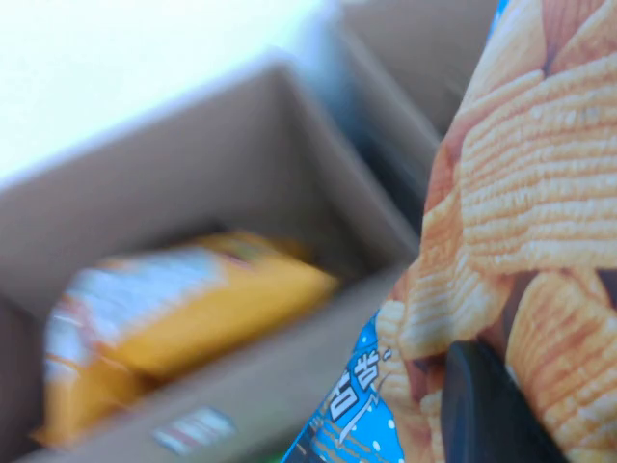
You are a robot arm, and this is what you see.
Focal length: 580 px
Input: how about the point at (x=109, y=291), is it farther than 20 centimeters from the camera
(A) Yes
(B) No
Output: A
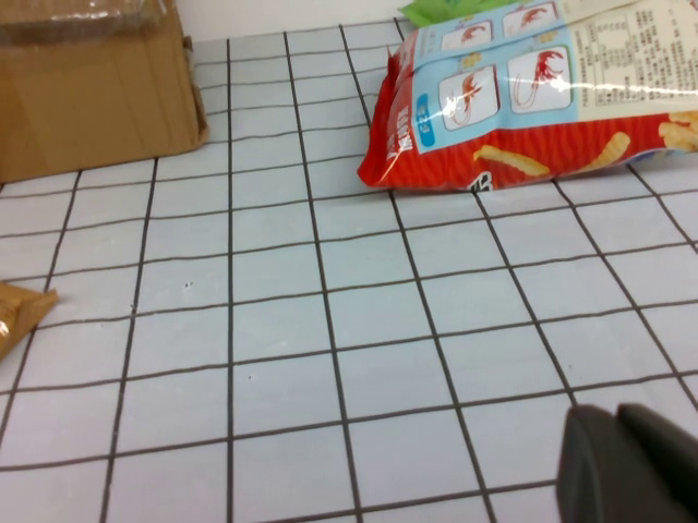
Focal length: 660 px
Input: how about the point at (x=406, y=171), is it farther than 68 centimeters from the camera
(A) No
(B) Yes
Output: A
